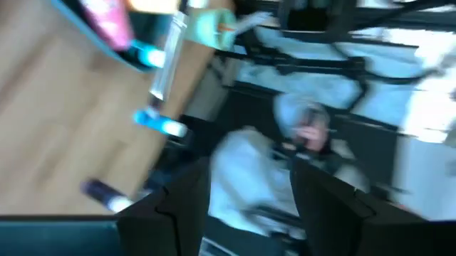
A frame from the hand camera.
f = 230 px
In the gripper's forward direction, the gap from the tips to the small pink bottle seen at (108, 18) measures 24.4 centimetres.
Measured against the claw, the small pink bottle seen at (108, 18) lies left.
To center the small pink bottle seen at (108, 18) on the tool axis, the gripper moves 17.4 centimetres to the left and 9.1 centimetres up.
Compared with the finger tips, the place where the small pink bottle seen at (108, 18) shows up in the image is higher.
